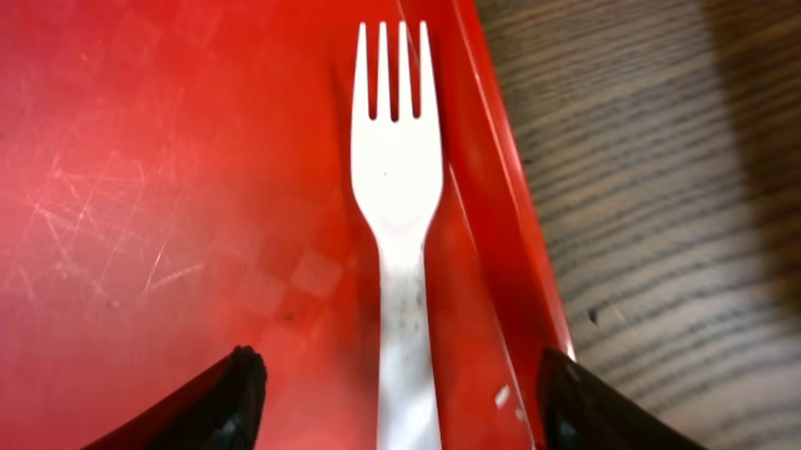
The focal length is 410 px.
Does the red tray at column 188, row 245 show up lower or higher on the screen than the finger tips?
Higher.
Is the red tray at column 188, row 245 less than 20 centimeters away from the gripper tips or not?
Yes.
